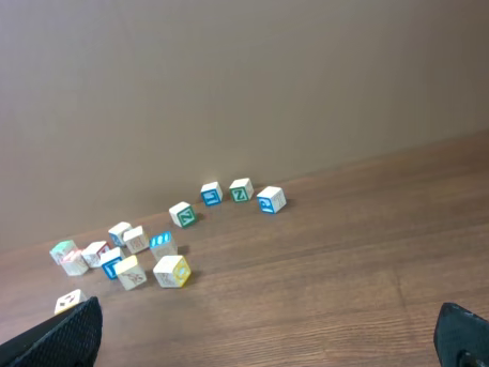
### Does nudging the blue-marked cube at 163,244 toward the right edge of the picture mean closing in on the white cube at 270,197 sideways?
Yes

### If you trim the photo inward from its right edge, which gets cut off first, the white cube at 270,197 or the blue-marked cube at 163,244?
The white cube

